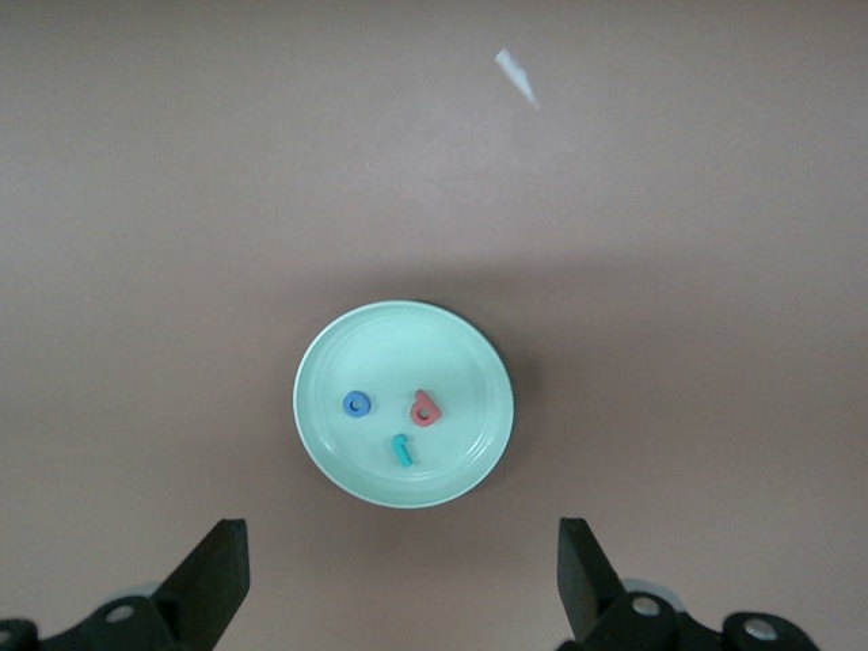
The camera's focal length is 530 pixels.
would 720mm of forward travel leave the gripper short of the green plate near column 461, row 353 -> no
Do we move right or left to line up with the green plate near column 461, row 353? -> right
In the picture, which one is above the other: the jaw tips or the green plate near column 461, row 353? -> the green plate near column 461, row 353
